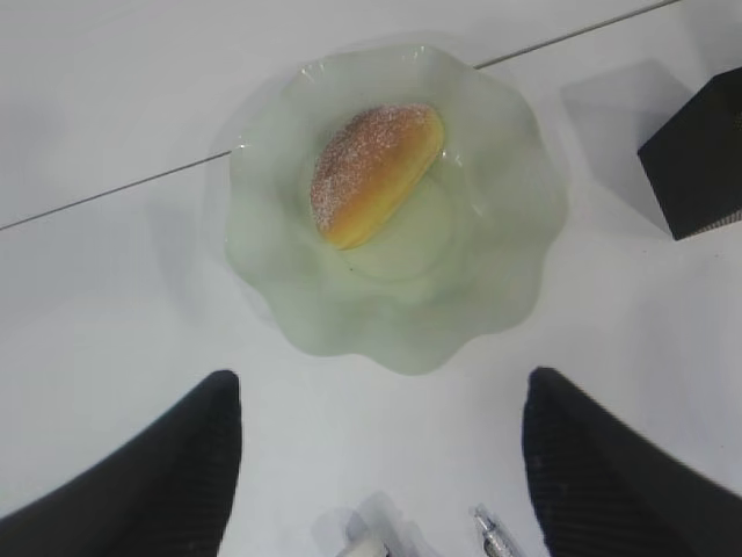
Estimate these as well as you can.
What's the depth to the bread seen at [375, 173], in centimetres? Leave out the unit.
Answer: 36.0
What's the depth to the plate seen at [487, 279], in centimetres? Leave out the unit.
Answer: 38.7
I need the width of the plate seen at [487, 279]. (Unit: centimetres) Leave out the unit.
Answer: 21.4
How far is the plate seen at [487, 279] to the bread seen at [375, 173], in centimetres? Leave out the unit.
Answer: 10.6
